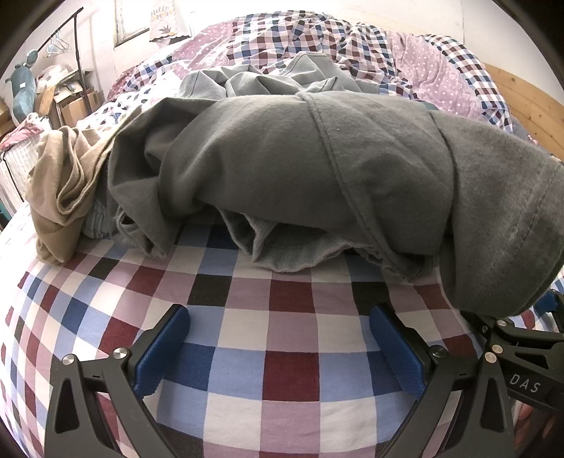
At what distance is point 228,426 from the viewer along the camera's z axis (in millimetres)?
71

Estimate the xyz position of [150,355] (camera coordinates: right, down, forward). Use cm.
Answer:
(-5.6, 4.8, 7.4)

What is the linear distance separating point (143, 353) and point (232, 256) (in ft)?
0.283

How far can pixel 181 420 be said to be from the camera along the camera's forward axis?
2.76 inches

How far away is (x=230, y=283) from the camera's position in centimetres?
13.0

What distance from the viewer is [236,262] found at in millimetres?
141

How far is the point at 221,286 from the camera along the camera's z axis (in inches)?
5.06

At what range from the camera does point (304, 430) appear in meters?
0.070

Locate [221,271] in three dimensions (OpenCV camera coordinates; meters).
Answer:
(-0.036, 0.017, 0.136)

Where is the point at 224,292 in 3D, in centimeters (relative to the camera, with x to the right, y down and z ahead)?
(-3.2, 2.8, 12.6)

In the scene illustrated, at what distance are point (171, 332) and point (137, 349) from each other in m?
0.022

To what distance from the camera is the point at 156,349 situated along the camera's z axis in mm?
80

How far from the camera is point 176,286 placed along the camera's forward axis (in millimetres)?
130

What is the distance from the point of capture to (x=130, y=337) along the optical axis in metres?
0.101
